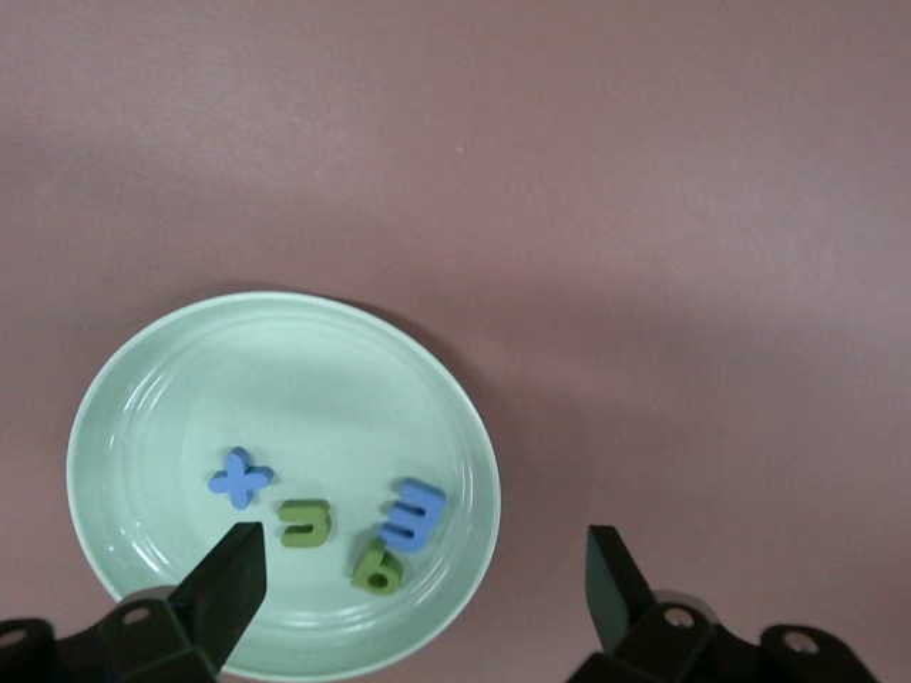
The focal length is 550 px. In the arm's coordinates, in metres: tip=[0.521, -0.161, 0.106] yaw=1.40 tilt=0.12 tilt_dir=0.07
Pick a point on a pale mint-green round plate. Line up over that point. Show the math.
Pale mint-green round plate: pixel (336, 401)
Going straight down, the gripper lands at: (432, 429)
Offset right in the picture ~ -0.046 m
Offset up in the picture ~ 0.015 m
Picture right, in the arm's axes = (cos(yaw), sin(yaw)) = (cos(1.40), sin(1.40)) = (0.170, 0.985)
Picture up, in the arm's axes = (-sin(yaw), cos(yaw)) = (-0.985, 0.170)
Move = offset right * picture right + offset up * picture up = -0.046 * (0.170, 0.985) + 0.015 * (-0.985, 0.170) = (-0.023, -0.043) m
New position = tip + move = (0.521, -0.161) + (-0.023, -0.043) = (0.498, -0.204) m
Distance to move = sqrt((-0.023)**2 + (-0.043)**2) = 0.049 m
Lined up before the move (within 0.02 m)? 0.049 >= 0.02, so no
